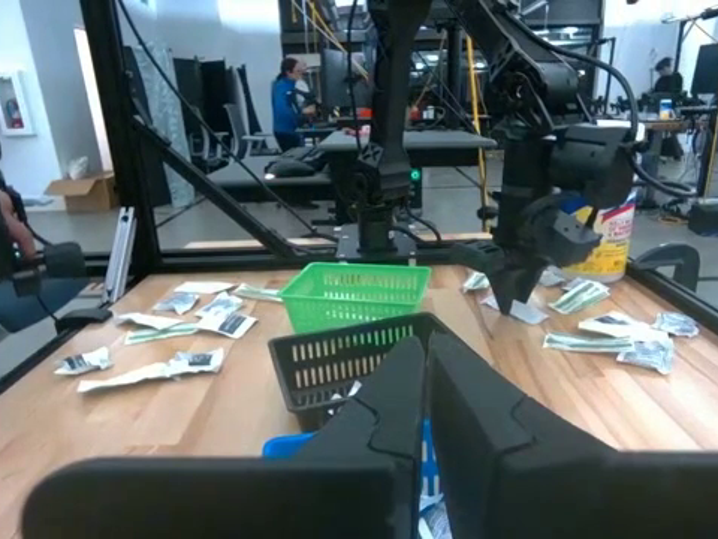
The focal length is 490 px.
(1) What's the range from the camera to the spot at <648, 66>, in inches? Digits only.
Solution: 139.7
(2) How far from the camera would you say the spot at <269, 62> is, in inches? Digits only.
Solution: 155.3
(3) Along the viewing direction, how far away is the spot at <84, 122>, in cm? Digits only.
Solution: 418.5
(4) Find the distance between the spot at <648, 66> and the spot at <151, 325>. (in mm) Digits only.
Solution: 4161
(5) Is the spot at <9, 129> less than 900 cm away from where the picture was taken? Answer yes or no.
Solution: Yes.
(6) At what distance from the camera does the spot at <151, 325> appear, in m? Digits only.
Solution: 0.593
